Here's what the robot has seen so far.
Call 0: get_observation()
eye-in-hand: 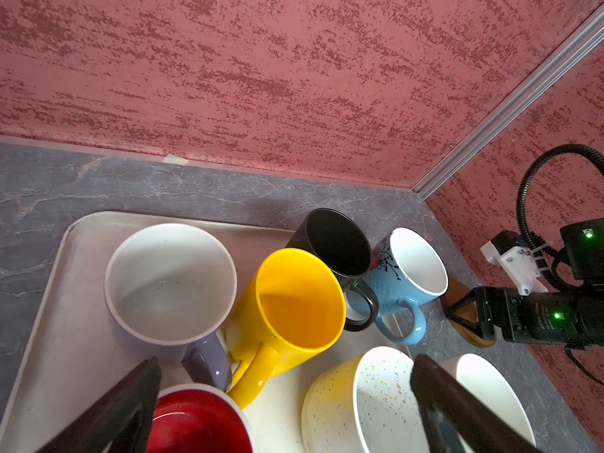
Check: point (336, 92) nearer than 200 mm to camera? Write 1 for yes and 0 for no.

0

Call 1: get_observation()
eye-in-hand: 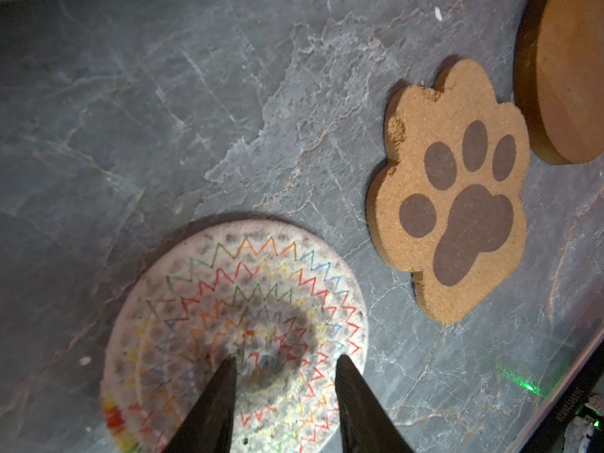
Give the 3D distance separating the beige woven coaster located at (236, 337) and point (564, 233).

Roughly 245 mm in a straight line.

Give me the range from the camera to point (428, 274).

That's 136 mm.

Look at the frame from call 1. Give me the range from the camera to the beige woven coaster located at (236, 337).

Roughly 93 mm from the viewpoint.

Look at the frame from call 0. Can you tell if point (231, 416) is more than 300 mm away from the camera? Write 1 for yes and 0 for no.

0

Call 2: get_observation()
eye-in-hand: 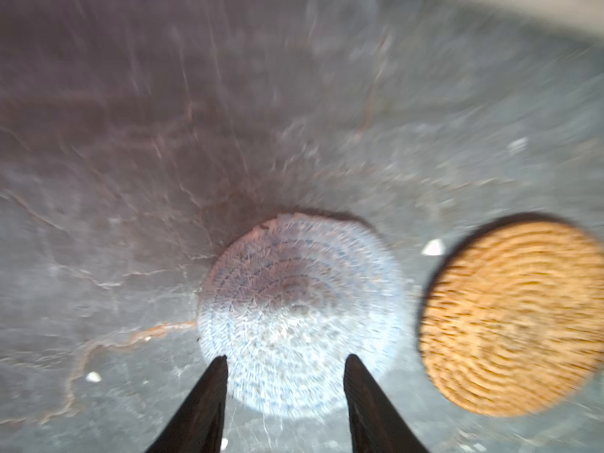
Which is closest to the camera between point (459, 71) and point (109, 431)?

Point (459, 71) is closer.

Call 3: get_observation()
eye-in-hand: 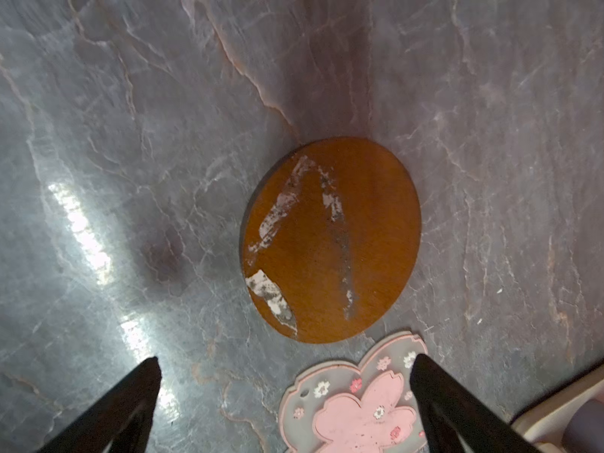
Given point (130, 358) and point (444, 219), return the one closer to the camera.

Point (130, 358) is closest.

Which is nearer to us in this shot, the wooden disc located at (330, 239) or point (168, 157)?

Point (168, 157) is closer to the camera.

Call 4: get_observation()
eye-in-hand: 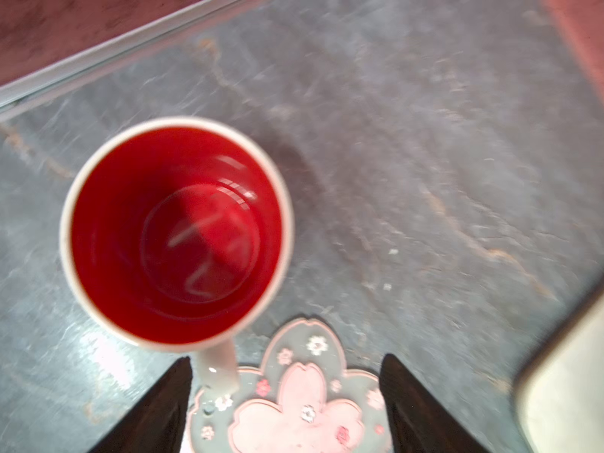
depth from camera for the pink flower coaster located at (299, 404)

189 mm or so.

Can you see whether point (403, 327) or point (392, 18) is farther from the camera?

point (392, 18)

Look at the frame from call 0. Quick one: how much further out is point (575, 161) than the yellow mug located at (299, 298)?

253 mm, approximately.

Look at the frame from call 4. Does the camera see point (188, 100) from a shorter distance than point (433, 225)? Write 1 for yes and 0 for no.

1

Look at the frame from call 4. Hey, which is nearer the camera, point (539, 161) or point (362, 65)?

Point (362, 65) is nearer.

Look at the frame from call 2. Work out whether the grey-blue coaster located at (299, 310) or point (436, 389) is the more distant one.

Farther: point (436, 389)

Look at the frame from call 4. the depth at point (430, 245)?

Looks like 243 mm.

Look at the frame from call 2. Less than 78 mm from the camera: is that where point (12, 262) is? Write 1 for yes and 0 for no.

0

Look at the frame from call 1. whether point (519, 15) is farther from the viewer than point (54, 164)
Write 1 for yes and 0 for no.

1

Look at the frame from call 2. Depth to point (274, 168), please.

Its depth is about 119 mm.

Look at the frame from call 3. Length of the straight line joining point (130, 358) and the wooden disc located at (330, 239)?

114 mm or so.

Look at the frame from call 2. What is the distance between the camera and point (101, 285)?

It's about 121 mm away.

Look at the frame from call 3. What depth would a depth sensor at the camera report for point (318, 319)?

The camera is 146 mm from point (318, 319).

